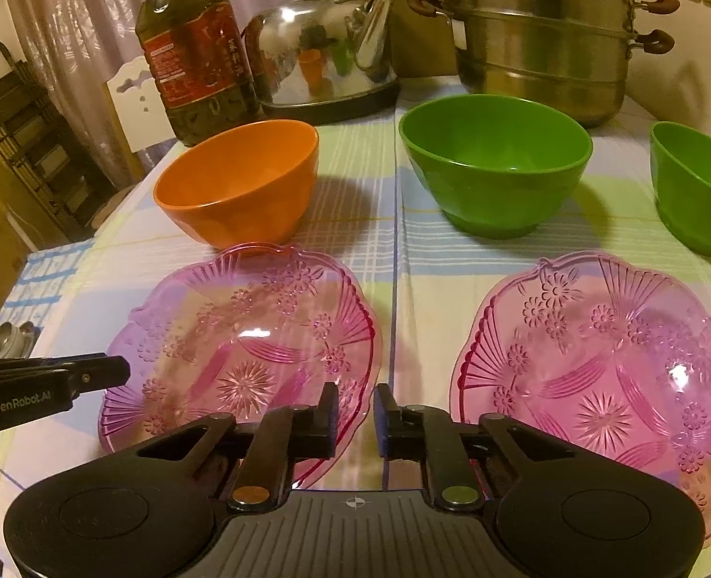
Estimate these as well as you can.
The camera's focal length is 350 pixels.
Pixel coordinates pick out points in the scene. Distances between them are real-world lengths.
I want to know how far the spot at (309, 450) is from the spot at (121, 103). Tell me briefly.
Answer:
Looks like 165.5 cm.
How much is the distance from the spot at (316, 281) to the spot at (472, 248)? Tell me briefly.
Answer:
12.2 cm
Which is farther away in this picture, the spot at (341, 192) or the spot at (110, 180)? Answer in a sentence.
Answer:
It would be the spot at (110, 180).
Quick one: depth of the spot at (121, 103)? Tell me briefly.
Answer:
Roughly 112.1 cm.
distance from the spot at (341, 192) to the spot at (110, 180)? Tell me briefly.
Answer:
Close to 219.8 cm.
